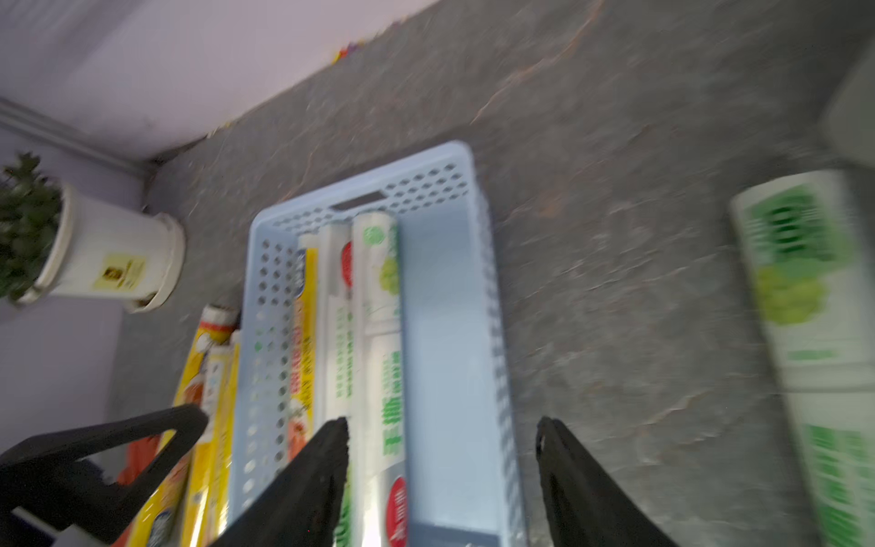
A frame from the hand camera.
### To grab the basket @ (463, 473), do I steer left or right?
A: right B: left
A

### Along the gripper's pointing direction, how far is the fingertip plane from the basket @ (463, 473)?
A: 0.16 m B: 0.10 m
B

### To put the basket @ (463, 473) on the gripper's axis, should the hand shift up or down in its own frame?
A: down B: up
A

